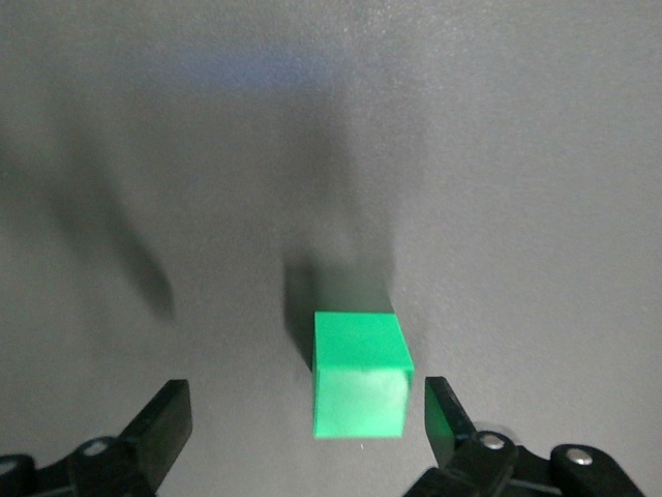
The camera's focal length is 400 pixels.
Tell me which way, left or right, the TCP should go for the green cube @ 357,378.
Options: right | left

right

